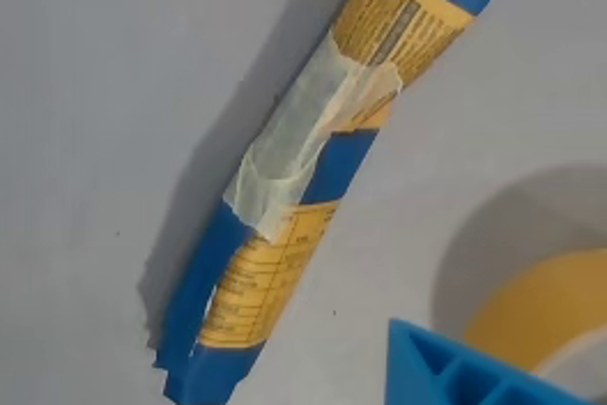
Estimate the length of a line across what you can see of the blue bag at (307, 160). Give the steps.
Physical size ≈ 3.2 cm
Edge pixels: (261, 130), (348, 186)
Apparent size = sqrt((348 - 261)^2 + (186 - 130)^2) = 103 px
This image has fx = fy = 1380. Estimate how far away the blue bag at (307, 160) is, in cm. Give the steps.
Depth = focal length * physical size / apparent size = 1380 * 3.2 / 103 = 42.9 cm
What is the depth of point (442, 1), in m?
0.371
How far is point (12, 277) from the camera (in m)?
0.442
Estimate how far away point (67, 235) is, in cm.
43.6
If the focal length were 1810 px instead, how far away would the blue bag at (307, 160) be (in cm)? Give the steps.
Depth = focal length * physical size / apparent size = 1810 * 3.2 / 103 = 56.2 cm
